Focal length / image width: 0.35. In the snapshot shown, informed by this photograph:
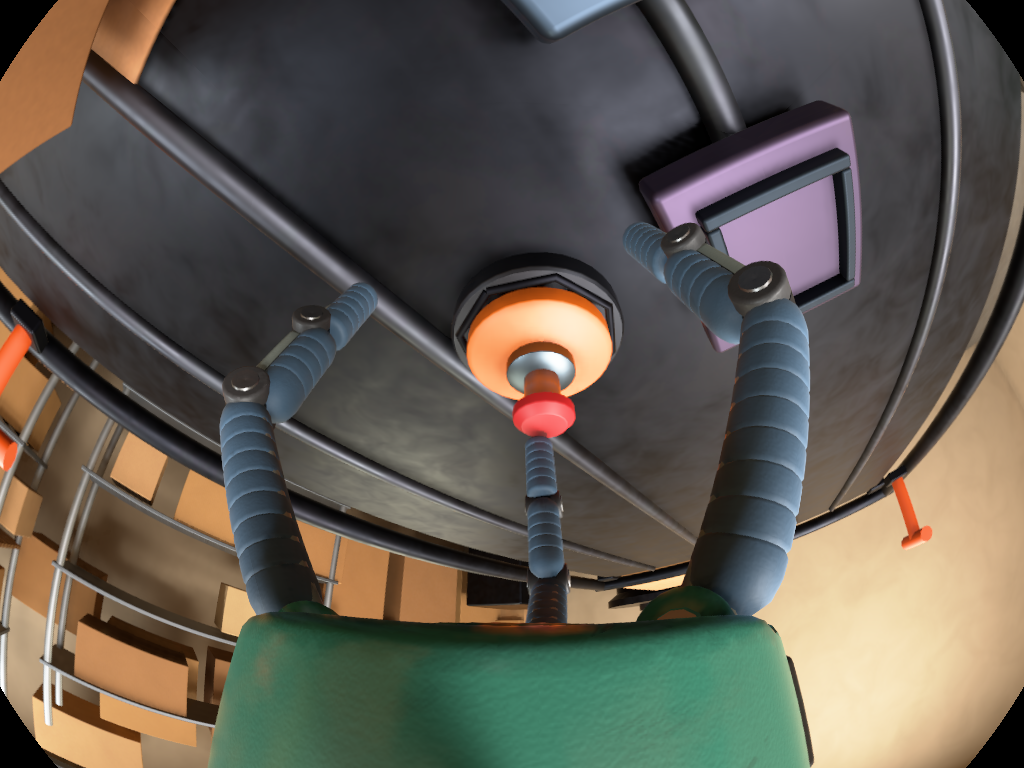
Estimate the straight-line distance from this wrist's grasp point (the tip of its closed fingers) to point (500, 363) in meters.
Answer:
0.07

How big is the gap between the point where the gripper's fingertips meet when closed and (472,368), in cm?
7.9

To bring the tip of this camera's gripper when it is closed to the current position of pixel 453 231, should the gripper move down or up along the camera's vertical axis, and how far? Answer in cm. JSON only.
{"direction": "up", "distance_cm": 6.7}

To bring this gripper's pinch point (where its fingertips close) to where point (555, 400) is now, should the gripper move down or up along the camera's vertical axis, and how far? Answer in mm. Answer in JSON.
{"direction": "down", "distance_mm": 31}

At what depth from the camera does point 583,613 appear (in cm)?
274.7

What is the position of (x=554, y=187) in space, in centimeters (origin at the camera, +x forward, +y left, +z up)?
(17.5, -2.3, 10.7)

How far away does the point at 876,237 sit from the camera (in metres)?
0.16

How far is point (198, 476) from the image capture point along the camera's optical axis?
1305 mm

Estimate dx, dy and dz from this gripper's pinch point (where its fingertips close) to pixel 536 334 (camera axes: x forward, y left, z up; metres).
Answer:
(0.045, -0.014, 0.007)

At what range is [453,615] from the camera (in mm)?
2415

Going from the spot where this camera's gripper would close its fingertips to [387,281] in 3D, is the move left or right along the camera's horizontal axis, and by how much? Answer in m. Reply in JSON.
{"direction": "left", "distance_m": 0.083}

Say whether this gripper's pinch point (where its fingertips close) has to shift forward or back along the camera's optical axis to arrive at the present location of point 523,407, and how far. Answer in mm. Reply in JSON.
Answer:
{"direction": "forward", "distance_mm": 28}

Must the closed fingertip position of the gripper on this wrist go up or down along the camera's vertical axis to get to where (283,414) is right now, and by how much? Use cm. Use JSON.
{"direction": "down", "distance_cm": 3.1}

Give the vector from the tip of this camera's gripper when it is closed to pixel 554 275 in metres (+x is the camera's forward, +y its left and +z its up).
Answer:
(0.034, -0.024, 0.040)

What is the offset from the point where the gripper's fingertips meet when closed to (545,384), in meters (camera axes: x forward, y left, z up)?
(0.040, -0.019, -0.023)

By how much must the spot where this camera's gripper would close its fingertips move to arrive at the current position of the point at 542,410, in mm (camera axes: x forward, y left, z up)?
(25, -16, -37)

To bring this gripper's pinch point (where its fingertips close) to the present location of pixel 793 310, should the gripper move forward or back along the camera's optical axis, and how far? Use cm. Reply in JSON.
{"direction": "back", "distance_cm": 11.0}

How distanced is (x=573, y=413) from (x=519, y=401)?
0.102 feet

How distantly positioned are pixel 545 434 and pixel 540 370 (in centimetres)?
3.8

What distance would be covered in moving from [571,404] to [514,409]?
3.2cm
